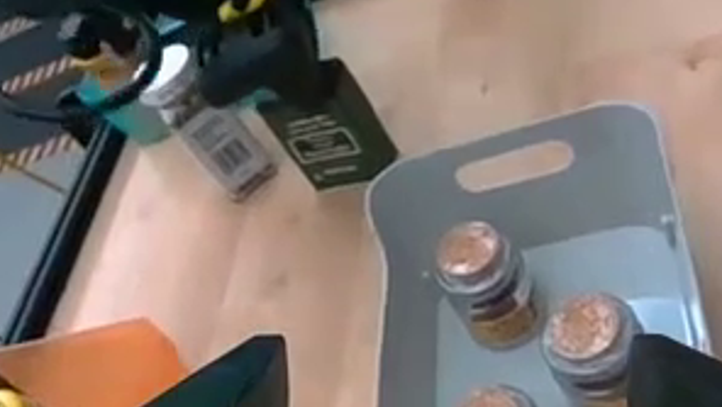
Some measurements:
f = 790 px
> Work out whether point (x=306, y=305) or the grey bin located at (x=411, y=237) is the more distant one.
Point (x=306, y=305).
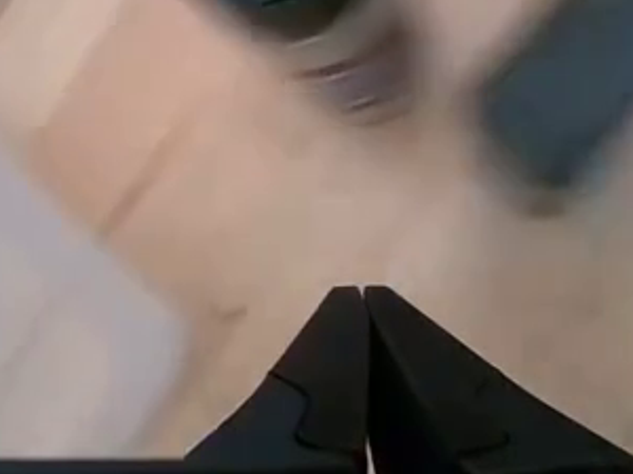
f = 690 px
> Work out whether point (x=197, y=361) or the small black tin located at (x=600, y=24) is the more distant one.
Point (x=197, y=361).
